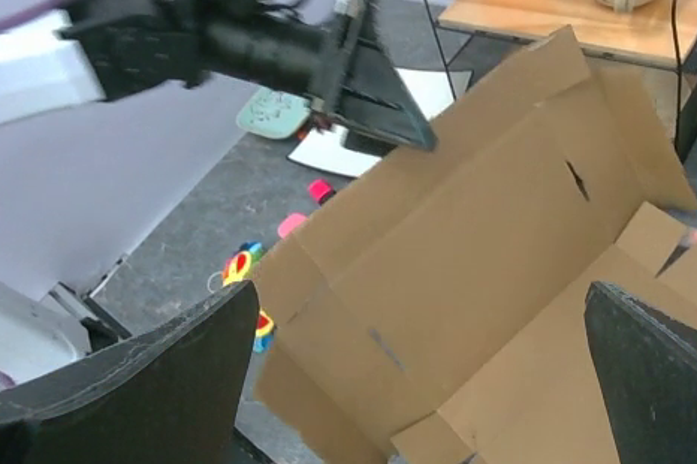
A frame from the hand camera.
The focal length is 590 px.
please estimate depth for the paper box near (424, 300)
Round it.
21 inches
